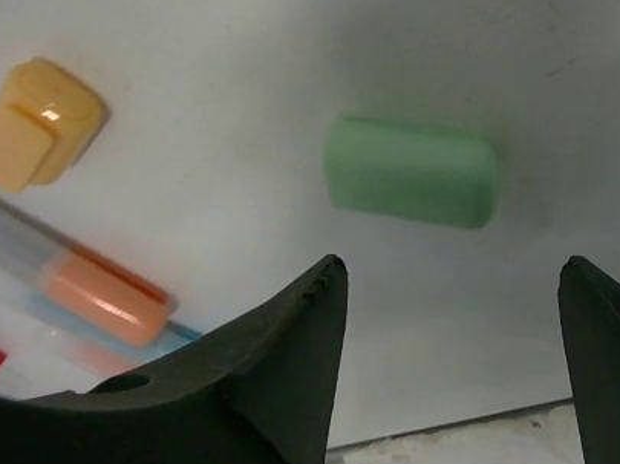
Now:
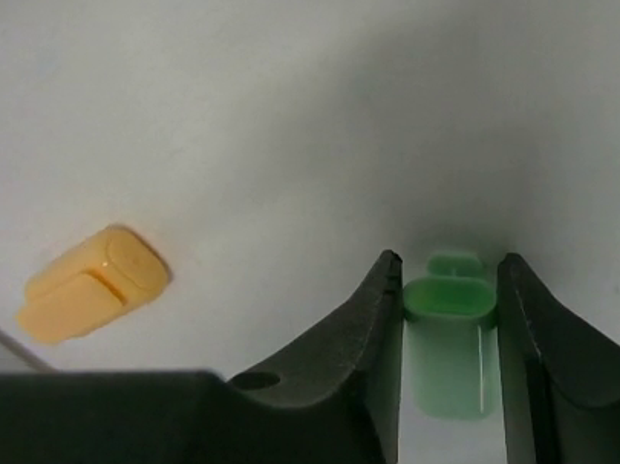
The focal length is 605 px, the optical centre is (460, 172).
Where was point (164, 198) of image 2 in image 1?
[65, 17]
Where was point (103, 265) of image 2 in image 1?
[24, 98]
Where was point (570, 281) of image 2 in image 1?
[501, 37]
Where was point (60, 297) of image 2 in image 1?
out of view
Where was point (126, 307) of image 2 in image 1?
[60, 141]
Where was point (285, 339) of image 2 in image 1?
[237, 163]
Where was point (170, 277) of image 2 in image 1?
[109, 111]
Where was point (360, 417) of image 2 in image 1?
on the gripper
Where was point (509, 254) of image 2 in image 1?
on the gripper
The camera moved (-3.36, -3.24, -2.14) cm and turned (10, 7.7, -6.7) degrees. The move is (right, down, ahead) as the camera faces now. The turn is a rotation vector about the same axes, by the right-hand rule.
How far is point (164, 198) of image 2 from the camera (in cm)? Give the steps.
In image 1: (65, 17)
Lens distortion: small
With the camera's turn undone = (65, 17) rotated by (-10, -7.7, 6.7) degrees = (-28, 64)
Disparity in x = -28 - 164 = -192 px
Pixels from centre = -28 - 460 = -488 px
Depth = (focal length * move right - pixels from centre * move ahead) / disparity = (605 * (-3.36) - (-488) * (-2.14)) / (-192) = (-2032.8 - 1044.32) / (-192) = -3077.12 / (-192) = 16.0 cm
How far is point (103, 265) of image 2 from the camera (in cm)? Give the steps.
In image 1: (24, 98)
Lens distortion: too large to triangulate
Depth by eye ~ 15.9 cm
